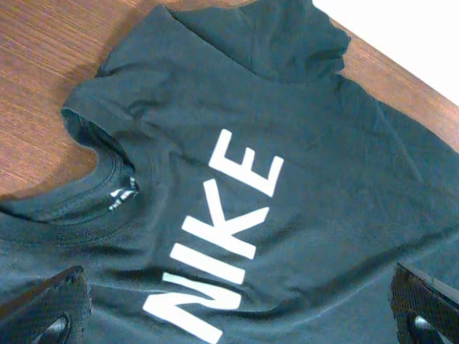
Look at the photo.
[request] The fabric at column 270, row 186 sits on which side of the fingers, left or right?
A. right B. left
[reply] A
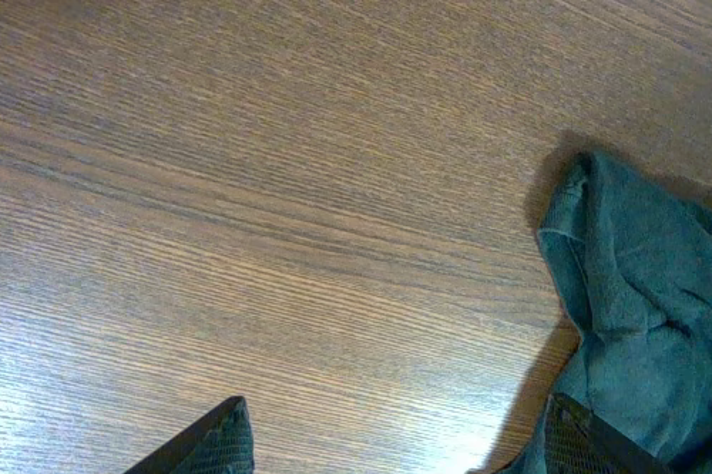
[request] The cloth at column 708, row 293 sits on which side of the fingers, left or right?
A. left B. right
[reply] B
